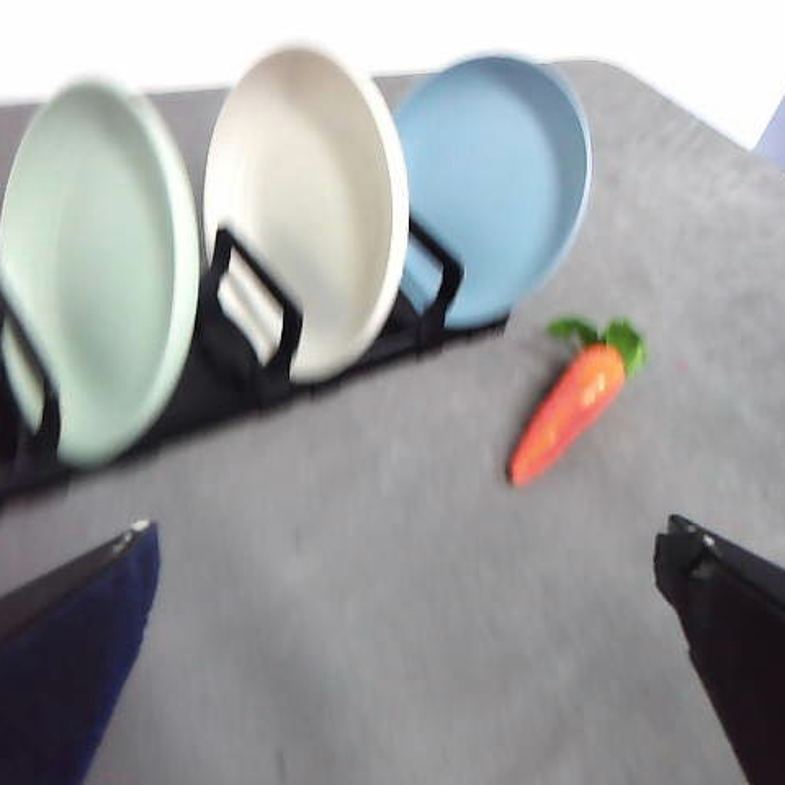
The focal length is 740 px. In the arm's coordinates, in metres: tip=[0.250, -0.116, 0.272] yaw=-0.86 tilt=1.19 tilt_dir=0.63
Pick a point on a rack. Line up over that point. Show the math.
Rack: at (2, 458)
Spot straight below the gripper: below the image
Offset right in the image ≈ -0.182 m
Offset up in the image ≈ 0.195 m
Image right, in the arm's axes = (cos(yaw), sin(yaw)) = (cos(-0.86), sin(-0.86)) = (0.652, -0.758)
Image up, in the arm's axes = (-sin(yaw), cos(yaw)) = (0.758, 0.652)
Move = offset right × image right + offset up × image up = -0.182 × (0.652, -0.758) + 0.195 × (0.758, 0.652) = (0.029, 0.265) m
Target = tip + move = (0.250, -0.116) + (0.029, 0.265) = (0.279, 0.149) m
Distance to move = √(0.029² + 0.265²) = 0.267 m
Lined up before the move (within 0.02 m)? 0.267 ≥ 0.02, so no
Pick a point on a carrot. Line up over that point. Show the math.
Carrot: at (599, 372)
Spot straight below the gripper: below the image
Offset right in the image ≈ 0.185 m
Offset up in the image ≈ 0.336 m
Image right, in the arm's axes = (cos(yaw), sin(yaw)) = (cos(-0.86), sin(-0.86)) = (0.652, -0.758)
Image up, in the arm's axes = (-sin(yaw), cos(yaw)) = (0.758, 0.652)
Move = offset right × image right + offset up × image up = 0.185 × (0.652, -0.758) + 0.336 × (0.758, 0.652) = (0.375, 0.079) m
Target = tip + move = (0.250, -0.116) + (0.375, 0.079) = (0.625, -0.037) m
Distance to move = √(0.375² + 0.079²) = 0.383 m
Lined up before the move (within 0.02 m)? 0.383 ≥ 0.02, so no
